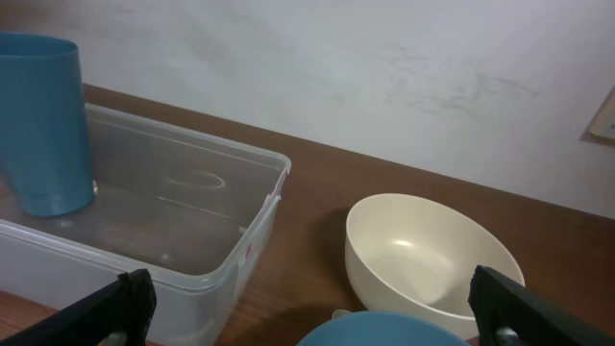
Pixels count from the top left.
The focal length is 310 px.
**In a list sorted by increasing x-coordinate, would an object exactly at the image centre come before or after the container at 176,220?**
after

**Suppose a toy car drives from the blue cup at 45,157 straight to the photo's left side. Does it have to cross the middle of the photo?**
no

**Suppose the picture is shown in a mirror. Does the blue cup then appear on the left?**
no

